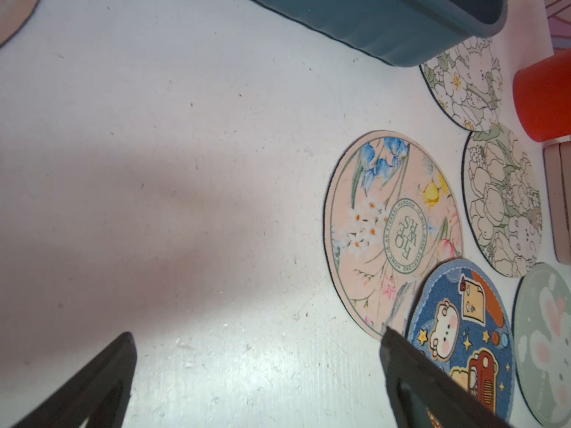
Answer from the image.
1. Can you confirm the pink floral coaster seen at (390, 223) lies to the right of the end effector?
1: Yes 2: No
1
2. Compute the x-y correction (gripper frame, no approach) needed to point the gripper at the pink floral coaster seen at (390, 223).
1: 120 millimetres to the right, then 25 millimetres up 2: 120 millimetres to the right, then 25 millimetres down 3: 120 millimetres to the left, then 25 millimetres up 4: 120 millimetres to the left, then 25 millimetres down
2
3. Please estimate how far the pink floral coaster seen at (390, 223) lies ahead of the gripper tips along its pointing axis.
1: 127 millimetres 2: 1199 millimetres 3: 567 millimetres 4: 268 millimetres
1
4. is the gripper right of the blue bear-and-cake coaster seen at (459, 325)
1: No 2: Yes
1
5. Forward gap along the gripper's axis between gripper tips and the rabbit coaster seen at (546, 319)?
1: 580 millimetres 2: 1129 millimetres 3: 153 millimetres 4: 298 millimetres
3
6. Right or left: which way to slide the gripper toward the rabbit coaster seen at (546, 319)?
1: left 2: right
2
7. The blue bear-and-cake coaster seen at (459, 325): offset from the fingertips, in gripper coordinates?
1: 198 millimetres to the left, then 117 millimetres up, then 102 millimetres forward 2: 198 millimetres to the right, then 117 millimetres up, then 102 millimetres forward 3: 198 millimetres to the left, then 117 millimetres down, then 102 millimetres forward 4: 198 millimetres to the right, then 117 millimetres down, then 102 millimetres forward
4
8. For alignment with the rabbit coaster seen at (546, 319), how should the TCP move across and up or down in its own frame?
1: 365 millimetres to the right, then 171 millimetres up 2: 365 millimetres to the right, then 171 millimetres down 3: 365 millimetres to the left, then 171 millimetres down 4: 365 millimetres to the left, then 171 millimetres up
2
